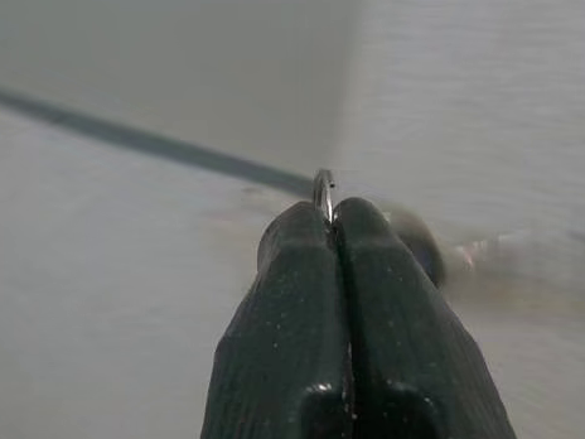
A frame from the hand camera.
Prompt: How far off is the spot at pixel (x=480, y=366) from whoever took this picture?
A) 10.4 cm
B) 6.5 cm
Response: B)

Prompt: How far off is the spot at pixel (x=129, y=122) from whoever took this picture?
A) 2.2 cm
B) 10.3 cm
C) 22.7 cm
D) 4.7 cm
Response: C)

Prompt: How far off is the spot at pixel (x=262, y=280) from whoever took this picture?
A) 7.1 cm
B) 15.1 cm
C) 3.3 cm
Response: A)

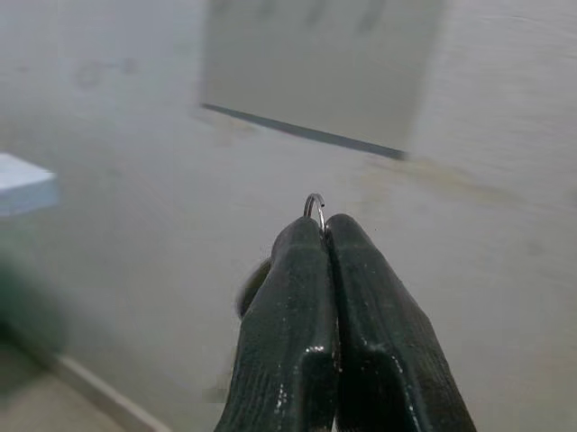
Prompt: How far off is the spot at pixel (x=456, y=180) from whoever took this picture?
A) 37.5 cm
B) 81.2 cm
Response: A)

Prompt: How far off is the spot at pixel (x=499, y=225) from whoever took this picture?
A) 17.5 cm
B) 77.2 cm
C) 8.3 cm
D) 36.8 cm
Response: D)

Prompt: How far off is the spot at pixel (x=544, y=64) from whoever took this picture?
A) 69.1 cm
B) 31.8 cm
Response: B)

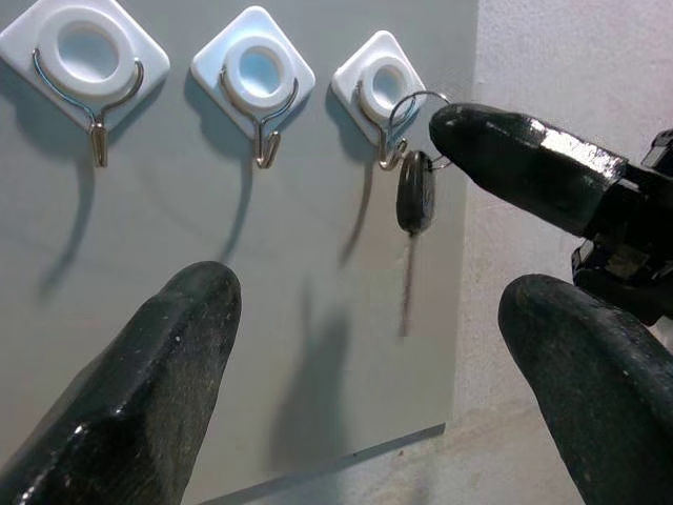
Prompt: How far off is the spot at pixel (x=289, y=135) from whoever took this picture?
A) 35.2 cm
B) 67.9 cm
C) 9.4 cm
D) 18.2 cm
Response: D)

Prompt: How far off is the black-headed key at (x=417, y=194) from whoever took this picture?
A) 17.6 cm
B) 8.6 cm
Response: A)

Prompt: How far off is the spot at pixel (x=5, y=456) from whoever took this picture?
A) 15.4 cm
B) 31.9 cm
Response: A)

